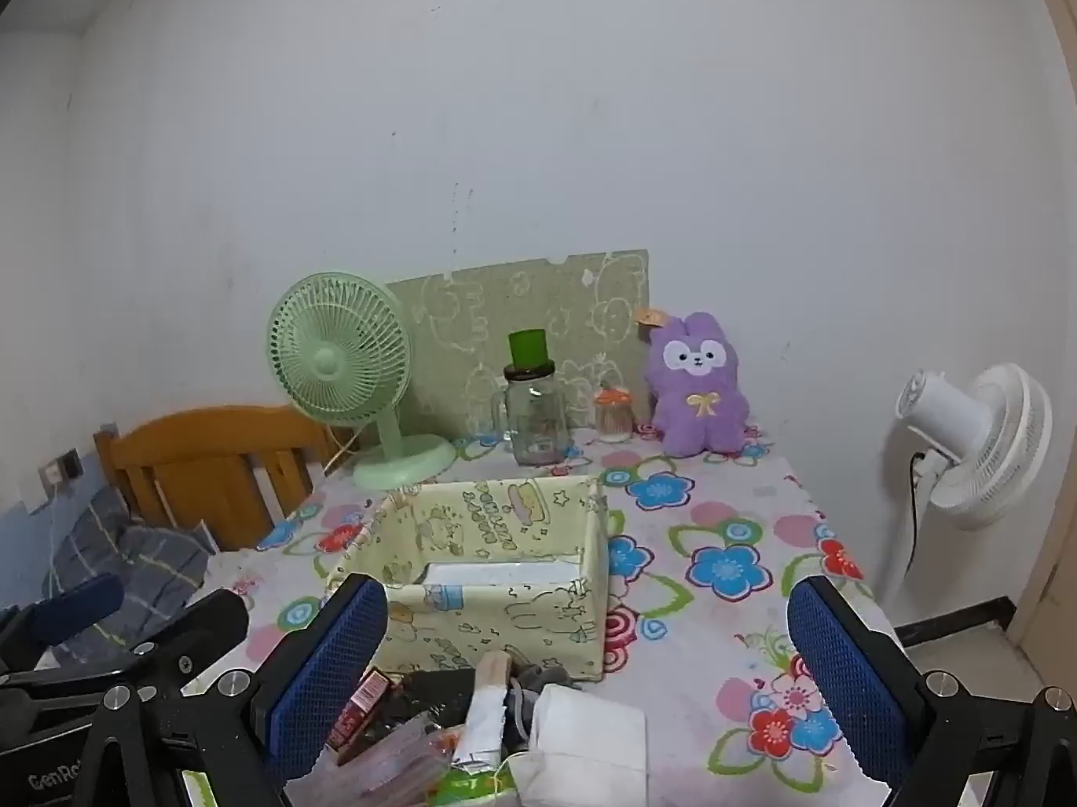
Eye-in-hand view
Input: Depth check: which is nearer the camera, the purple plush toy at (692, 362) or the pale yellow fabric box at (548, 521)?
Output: the pale yellow fabric box
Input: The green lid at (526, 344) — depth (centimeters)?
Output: 64cm
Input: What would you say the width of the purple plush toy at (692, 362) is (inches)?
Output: 5in
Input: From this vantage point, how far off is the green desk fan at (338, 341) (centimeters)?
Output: 54cm
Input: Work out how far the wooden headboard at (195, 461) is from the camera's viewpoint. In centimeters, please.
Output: 85cm
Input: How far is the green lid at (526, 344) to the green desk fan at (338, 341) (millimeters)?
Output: 249mm
